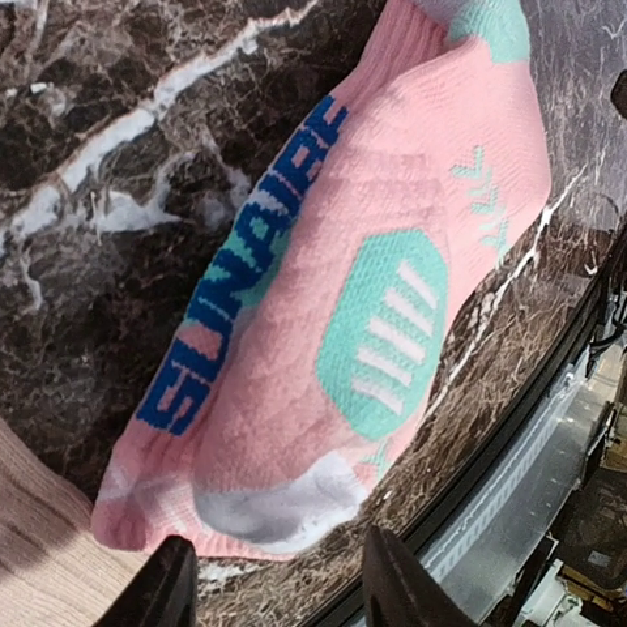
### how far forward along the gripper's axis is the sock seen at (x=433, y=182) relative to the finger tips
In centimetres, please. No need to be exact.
Approximately 5 cm.

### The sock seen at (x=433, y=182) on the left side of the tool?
No

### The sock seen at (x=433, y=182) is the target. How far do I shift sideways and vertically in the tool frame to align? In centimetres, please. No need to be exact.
Right by 4 cm, up by 8 cm.

